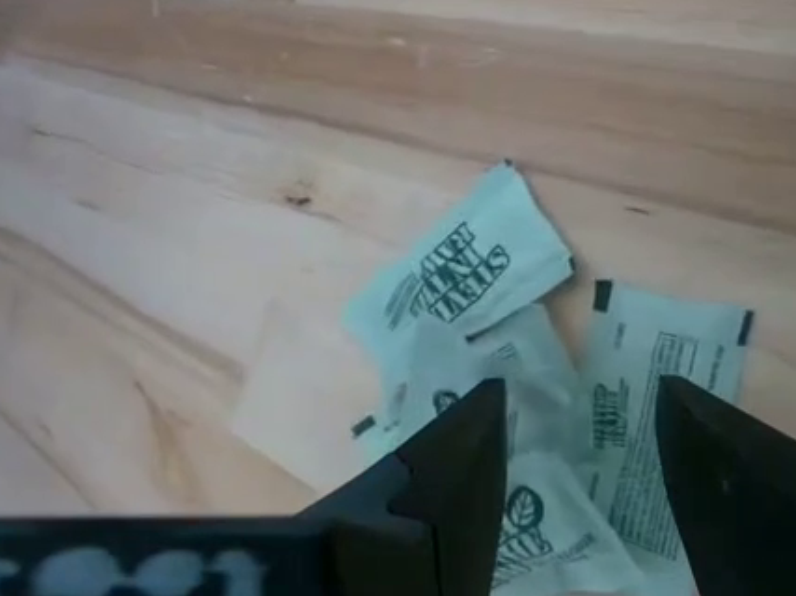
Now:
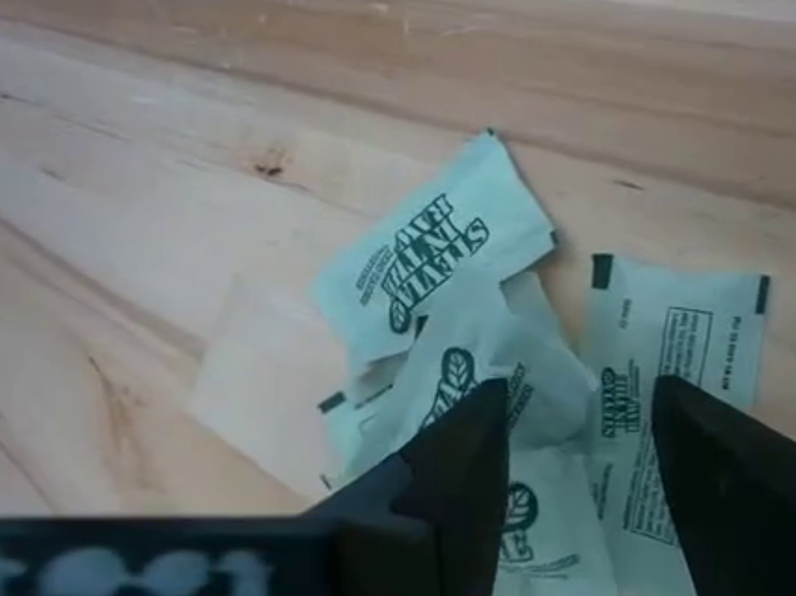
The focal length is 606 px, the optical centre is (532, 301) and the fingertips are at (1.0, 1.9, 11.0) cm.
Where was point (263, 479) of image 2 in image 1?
[305, 493]
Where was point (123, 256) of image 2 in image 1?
[162, 284]
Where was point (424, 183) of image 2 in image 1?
[446, 212]
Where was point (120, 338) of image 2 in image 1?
[164, 363]
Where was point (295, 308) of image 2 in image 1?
[327, 333]
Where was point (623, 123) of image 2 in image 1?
[634, 153]
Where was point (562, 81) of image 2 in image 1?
[574, 112]
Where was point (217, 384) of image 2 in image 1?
[257, 405]
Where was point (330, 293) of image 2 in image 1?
[361, 318]
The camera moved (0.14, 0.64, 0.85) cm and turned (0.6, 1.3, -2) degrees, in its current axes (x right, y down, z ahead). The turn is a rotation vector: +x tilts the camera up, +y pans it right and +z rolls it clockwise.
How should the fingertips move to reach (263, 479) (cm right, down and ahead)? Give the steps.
In image 1: (305, 493)
Lens distortion: small
Without the rotation = (305, 493) rotated by (-0.6, -1.3, 2) degrees = (282, 493)
Parallax in x = 282 − 263 = 19 px
Pixels from centre = 282 − 532 = -250 px
Depth = (focal length × move right − pixels from centre × move ahead) ÷ parallax = (606 × 0.14 − (-250) × 0.85) ÷ 19 = (84.84 − (-212.5)) ÷ 19 = 297.34 ÷ 19 = 15.6 cm
Right of the camera = (x − centre x) × depth ÷ focal length = (263 − 532) × 15.6 ÷ 606 = -6.9 cm
Down from the camera = (y − centre y) × depth ÷ focal length = (479 − 301) × 15.6 ÷ 606 = 4.6 cm
Offset = (right, down, depth) − fingertips = (-6.9, 4.6, 15.6) − (1.0, 1.9, 11.0) = (-7.9, 2.7, 4.6) cm
Would closing now pinch that exact spot? no
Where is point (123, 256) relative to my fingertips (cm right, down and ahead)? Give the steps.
In image 1: (162, 284)
Lens distortion: small
Without the rotation = (162, 284) rotated by (-0.6, -1.3, 2) degrees = (144, 277)
Parallax in x = 144 − 123 = 21 px
Pixels from centre = 144 − 532 = -388 px
Depth = (focal length × move right − pixels from centre × move ahead) ÷ parallax = (606 × 0.14 − (-388) × 0.85) ÷ 21 = (84.84 − (-329.8)) ÷ 21 = 414.64 ÷ 21 = 19.7 cm
Right of the camera = (x − centre x) × depth ÷ focal length = (123 − 532) × 19.7 ÷ 606 = -13.3 cm
Down from the camera = (y − centre y) × depth ÷ focal length = (256 − 301) × 19.7 ÷ 606 = -1.5 cm
Offset = (right, down, depth) − fingertips = (-13.3, -1.5, 19.7) − (1.0, 1.9, 11.0) = (-14.3, -3.4, 8.7) cm
Would closing now pinch that exact spot? no
